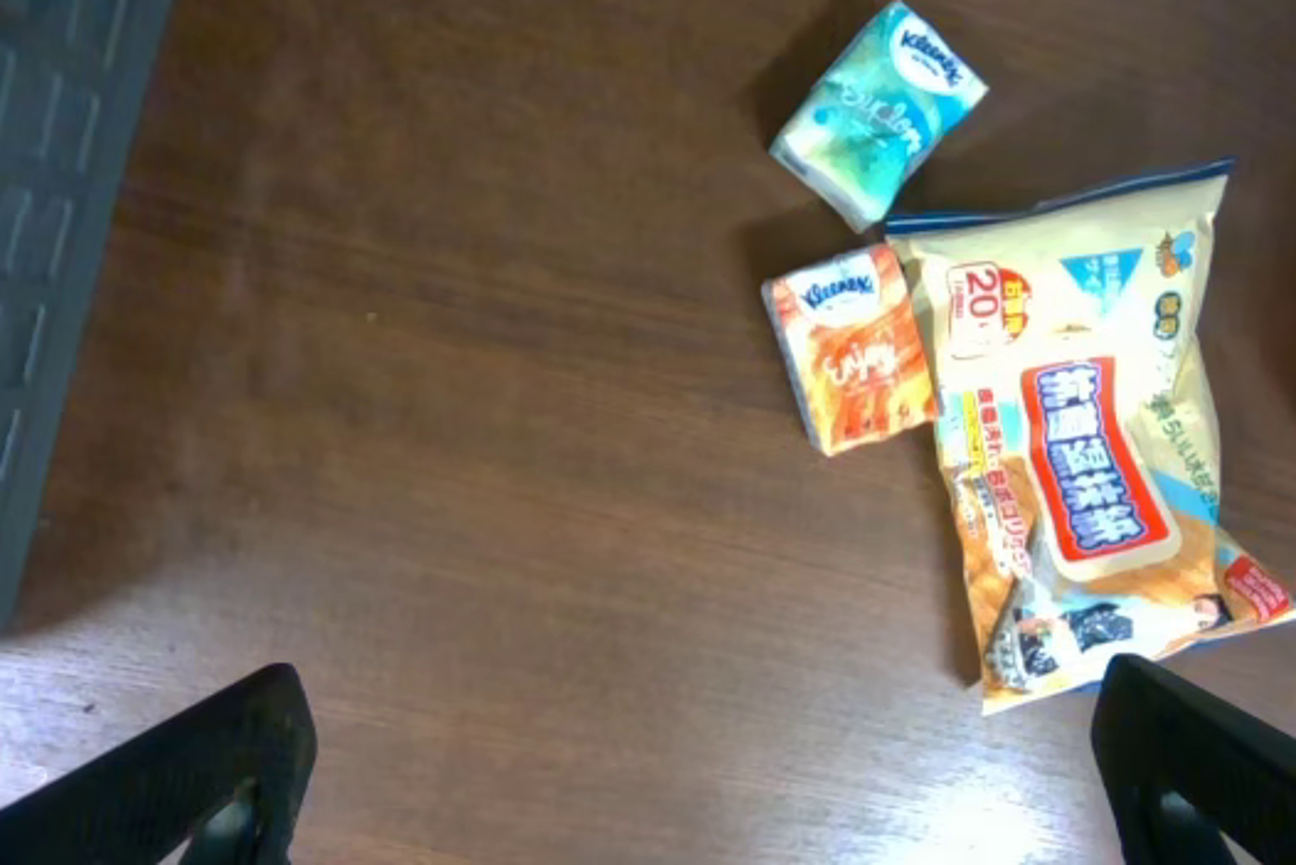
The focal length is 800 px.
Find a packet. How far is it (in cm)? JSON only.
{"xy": [895, 92], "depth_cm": 31.4}
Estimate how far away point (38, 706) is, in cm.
32.3
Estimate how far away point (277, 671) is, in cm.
9.1
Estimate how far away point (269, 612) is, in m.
0.33
